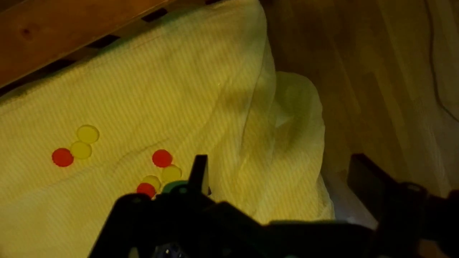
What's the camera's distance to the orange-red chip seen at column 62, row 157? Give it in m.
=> Seen from the camera, the orange-red chip seen at column 62, row 157 lies at a depth of 0.430 metres.
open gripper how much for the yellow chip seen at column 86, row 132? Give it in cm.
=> The yellow chip seen at column 86, row 132 has a width of 3.3 centimetres.
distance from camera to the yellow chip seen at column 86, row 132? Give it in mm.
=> The camera is separated from the yellow chip seen at column 86, row 132 by 419 millimetres.
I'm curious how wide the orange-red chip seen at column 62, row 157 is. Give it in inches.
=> The orange-red chip seen at column 62, row 157 has a width of 1.3 inches.
